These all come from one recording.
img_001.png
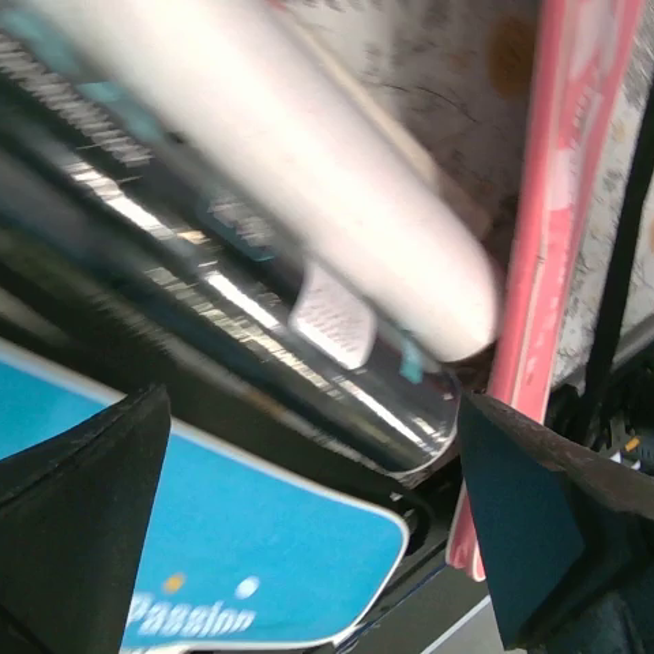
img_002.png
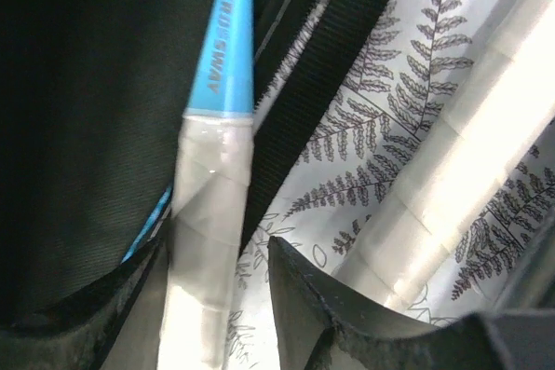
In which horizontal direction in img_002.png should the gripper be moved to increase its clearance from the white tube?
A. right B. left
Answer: B
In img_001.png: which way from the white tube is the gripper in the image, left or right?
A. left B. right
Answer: B
